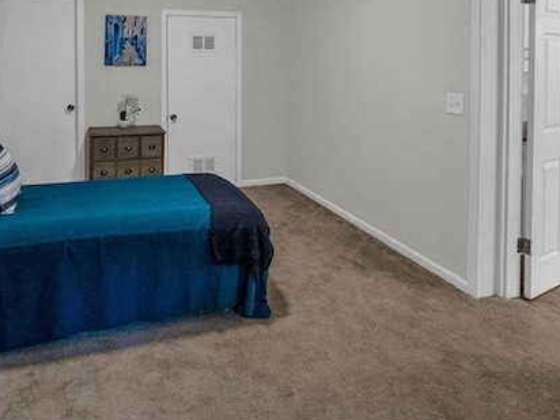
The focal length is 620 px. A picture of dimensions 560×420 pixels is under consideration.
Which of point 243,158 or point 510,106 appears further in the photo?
point 243,158

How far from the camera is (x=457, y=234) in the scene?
3753 millimetres

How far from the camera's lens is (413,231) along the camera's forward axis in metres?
4.28

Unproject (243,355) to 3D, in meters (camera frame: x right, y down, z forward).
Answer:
(-0.17, 0.69, 2.94)

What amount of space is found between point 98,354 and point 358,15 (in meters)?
3.31

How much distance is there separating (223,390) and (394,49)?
109 inches

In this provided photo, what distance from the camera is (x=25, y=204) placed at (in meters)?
3.34

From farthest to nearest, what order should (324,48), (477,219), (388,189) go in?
(324,48) → (388,189) → (477,219)

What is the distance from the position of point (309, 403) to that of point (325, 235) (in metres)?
2.54

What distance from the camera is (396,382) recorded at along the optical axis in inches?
104

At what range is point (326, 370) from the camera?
2776 millimetres

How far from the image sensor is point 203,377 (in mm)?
2744

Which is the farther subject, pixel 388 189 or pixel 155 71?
pixel 155 71

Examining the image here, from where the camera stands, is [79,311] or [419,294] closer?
[79,311]

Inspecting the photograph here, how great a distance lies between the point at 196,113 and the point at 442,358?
438 centimetres

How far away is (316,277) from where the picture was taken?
4.00m

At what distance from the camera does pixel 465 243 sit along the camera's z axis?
3.67 m

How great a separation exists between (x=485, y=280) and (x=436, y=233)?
508 mm

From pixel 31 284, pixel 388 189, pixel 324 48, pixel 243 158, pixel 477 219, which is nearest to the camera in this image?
pixel 31 284

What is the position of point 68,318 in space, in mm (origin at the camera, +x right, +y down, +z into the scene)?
(-1036, 534, 3113)

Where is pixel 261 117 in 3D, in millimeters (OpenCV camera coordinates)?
(-197, -1012, 6808)

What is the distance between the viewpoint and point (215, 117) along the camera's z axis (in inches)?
261

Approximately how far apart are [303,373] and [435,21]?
2.34 metres
